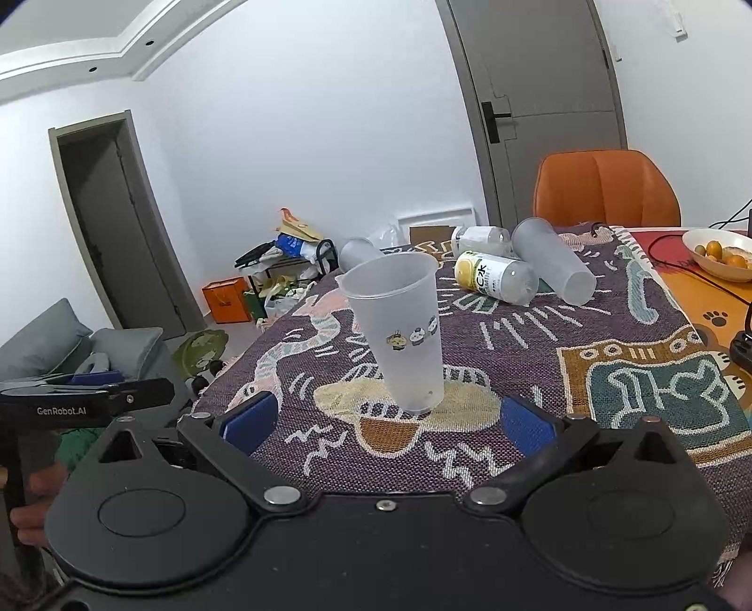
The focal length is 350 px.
Q1. The bottle @ (510,281) less wide than 1.6 inches?
A1. Nope.

Q2. Is the bottle @ (510,281) or the woven cloth @ (622,357) the nearer one?
A2. The woven cloth is closer to the camera.

